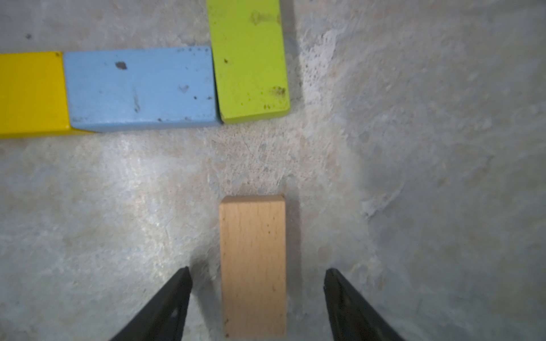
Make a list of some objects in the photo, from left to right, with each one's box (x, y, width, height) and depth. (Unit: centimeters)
- blue block: [63, 46, 159, 86], 8.0 cm
- yellow block: [207, 0, 83, 124], 8.0 cm
- wooden block: [219, 196, 68, 142], 8.7 cm

